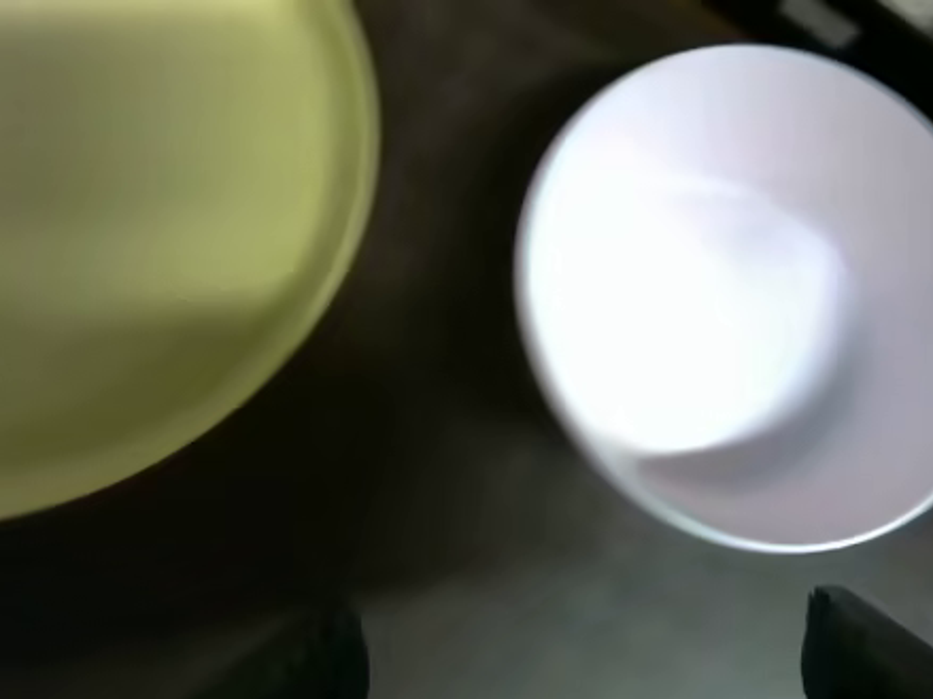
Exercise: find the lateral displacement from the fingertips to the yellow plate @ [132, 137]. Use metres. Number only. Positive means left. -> 0.115
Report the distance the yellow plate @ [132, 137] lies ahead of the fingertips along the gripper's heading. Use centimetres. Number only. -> 12.0
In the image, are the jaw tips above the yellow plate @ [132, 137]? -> no
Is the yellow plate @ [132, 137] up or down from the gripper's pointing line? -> up
